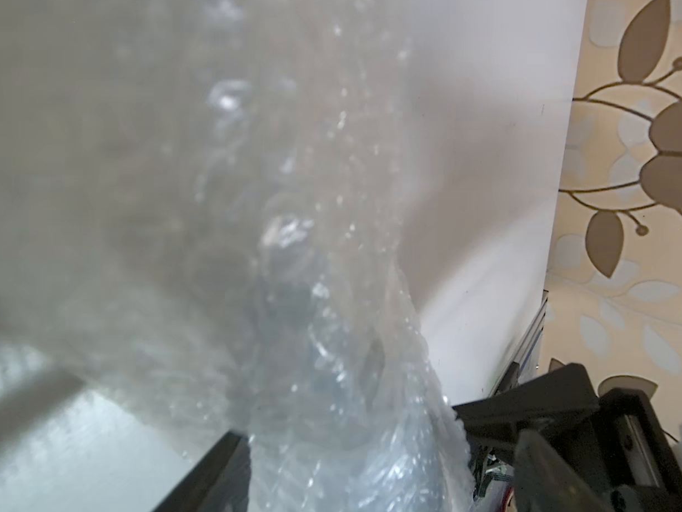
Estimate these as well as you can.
Please report the distance between the lens and the spot at pixel (541, 323). [centimeters] Answer in JSON.
=> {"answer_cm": 65.3}
please estimate depth for the spot at pixel (541, 79)
[centimeters] Answer in JSON.
=> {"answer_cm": 36.3}
Range to the spot at pixel (654, 182) (centimeters)? Answer in JSON.
=> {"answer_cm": 51.2}
Estimate depth: the spot at pixel (445, 299). [centimeters] Answer in JSON.
=> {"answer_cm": 27.6}
Find the depth of the spot at pixel (64, 488). [centimeters] Answer in JSON.
=> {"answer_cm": 10.8}
Tell me: the spot at pixel (479, 224) or the spot at pixel (69, 383), which is nearer the camera? Answer in JSON.
=> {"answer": "spot at pixel (69, 383)"}
